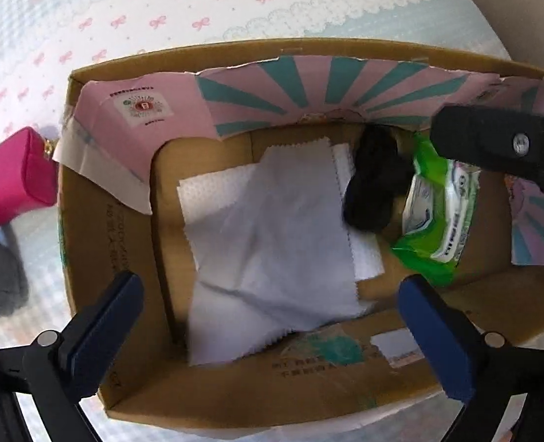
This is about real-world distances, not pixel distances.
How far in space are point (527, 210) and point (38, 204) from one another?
40.7 centimetres

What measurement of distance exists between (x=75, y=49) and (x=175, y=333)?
0.859 feet

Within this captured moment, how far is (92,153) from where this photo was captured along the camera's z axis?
13.4cm

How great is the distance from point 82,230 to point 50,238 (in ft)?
0.408

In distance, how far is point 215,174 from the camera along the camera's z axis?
206 mm

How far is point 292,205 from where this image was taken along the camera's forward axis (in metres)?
0.207

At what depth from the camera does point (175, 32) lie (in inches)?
7.98

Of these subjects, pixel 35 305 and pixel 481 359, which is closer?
pixel 481 359

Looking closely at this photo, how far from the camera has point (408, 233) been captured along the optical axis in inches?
7.83

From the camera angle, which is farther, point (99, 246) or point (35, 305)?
point (35, 305)

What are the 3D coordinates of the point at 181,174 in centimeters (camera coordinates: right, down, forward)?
(-6.3, -3.2, 20.5)

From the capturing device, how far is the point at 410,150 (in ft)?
0.685

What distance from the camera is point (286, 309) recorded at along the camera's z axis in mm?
203

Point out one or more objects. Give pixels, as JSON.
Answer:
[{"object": "cardboard box", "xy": [371, 399]}]

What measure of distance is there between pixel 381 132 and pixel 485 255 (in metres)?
0.147

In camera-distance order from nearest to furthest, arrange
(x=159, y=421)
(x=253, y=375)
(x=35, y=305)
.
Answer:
(x=159, y=421)
(x=253, y=375)
(x=35, y=305)

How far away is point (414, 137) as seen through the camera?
0.694ft

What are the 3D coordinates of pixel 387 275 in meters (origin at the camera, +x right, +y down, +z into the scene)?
(0.085, 0.041, 0.212)
